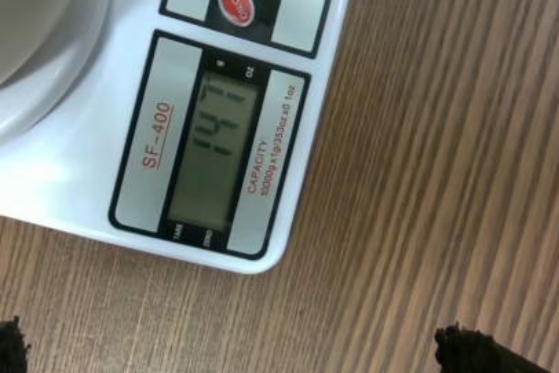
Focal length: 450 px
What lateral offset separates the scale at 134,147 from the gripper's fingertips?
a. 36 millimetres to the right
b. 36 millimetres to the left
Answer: b. 36 millimetres to the left
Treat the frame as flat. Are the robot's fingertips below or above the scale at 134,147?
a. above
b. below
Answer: b. below
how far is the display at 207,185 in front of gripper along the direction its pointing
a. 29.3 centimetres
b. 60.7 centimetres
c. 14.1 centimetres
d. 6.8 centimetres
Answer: d. 6.8 centimetres
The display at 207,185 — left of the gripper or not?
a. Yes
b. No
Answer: a. Yes
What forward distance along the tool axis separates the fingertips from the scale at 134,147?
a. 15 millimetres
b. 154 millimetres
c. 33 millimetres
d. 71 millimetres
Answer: d. 71 millimetres
